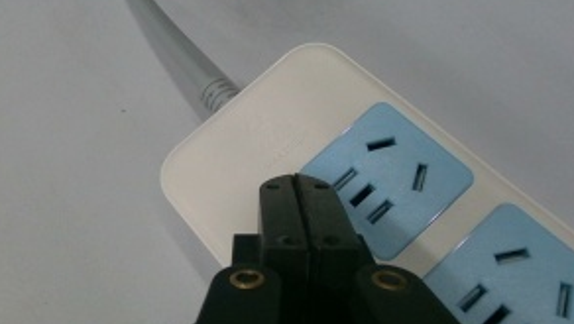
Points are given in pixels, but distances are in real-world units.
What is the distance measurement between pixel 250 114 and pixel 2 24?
15.5 cm

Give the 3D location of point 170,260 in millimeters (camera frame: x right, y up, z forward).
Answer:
(-40, -34, 143)

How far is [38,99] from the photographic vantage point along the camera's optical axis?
179 millimetres

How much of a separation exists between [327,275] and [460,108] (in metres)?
0.108

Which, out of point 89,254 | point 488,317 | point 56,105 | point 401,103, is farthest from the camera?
point 56,105

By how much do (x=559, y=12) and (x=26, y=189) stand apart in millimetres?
211

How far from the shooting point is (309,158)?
0.399 ft

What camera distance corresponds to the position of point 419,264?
0.352 feet

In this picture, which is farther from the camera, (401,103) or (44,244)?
(44,244)

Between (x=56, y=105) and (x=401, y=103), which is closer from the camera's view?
(x=401, y=103)

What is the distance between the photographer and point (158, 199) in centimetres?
15.3

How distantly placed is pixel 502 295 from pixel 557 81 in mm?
88

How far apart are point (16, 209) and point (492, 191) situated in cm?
16.5

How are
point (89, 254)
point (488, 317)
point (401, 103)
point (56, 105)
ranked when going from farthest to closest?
point (56, 105) → point (89, 254) → point (401, 103) → point (488, 317)

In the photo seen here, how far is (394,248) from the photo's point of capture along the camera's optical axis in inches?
4.30

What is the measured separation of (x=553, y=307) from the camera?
100mm

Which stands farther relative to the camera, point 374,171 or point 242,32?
point 242,32

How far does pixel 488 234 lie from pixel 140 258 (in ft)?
0.354

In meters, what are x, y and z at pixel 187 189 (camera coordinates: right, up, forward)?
(-0.029, -0.008, 0.123)

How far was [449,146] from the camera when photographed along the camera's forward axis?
11.9cm

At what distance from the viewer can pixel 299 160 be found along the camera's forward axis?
0.122 metres

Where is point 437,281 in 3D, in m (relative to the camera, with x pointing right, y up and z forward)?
(0.036, -0.029, 0.105)

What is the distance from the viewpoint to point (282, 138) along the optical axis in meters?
0.125
